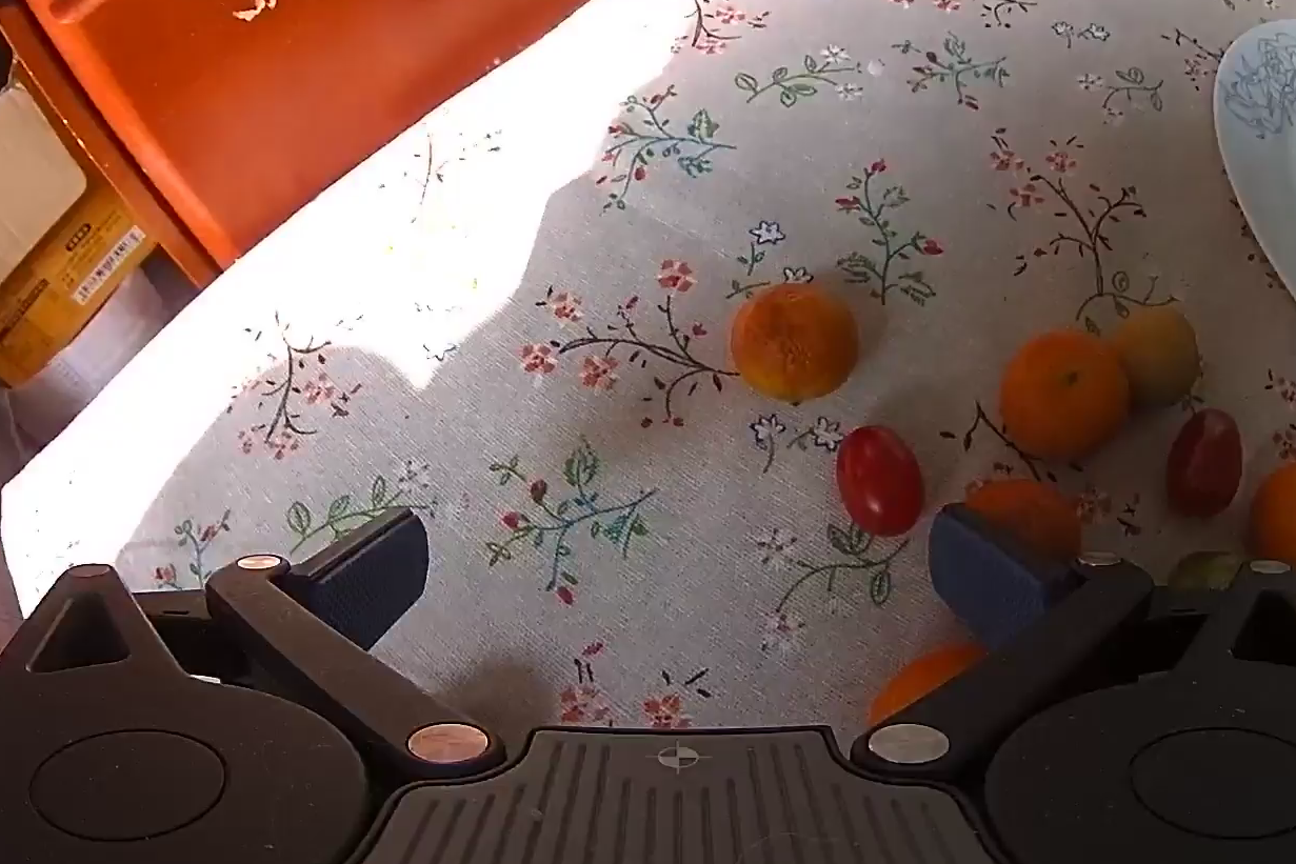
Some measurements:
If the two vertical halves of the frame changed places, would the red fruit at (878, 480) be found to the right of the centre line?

No

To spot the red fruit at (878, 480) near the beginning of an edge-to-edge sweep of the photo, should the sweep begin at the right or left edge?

Right

